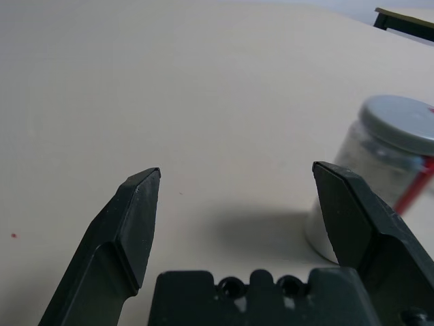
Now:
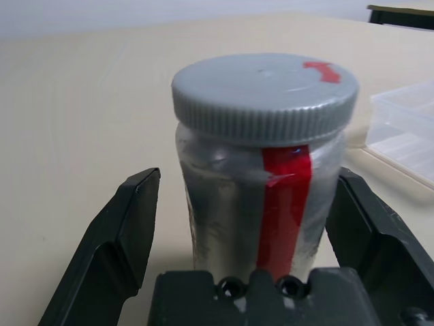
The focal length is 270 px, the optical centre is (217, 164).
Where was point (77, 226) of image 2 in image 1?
[203, 191]
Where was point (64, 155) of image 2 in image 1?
[165, 133]
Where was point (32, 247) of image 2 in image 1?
[178, 203]
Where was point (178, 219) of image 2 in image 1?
[275, 192]
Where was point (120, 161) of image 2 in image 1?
[214, 143]
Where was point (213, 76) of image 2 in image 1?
[400, 120]
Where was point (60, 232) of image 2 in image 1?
[192, 194]
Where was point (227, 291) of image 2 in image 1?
on the gripper
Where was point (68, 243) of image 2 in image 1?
[202, 202]
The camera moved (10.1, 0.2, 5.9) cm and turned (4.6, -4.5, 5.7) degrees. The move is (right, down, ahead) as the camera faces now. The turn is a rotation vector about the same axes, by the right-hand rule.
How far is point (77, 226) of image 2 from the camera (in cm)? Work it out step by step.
Same point in image 1: (203, 191)
Lens distortion: small
Corrected for the turn = (203, 191) rotated by (-4.6, 4.5, -5.7) degrees = (228, 213)
Shift in x = 228 − 77 = 151 px
Pixels from centre = 228 − 217 = 11 px
Depth = (focal length × move right − pixels from centre × move ahead) ÷ shift = (270 × 10.1 − 11 × 5.9) ÷ 151 = (2727 − 64.9) ÷ 151 = 2662.1 ÷ 151 = 17.6 cm
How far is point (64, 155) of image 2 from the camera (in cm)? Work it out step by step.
Same point in image 1: (165, 133)
Lens distortion: small
Corrected for the turn = (165, 133) rotated by (-4.6, 4.5, -5.7) degrees = (185, 159)
Shift in x = 185 − 64 = 121 px
Pixels from centre = 185 − 217 = -32 px
Depth = (focal length × move right − pixels from centre × move ahead) ÷ shift = (270 × 10.1 − (-32) × 5.9) ÷ 121 = (2727 − (-188.8)) ÷ 121 = 2915.8 ÷ 121 = 24.1 cm
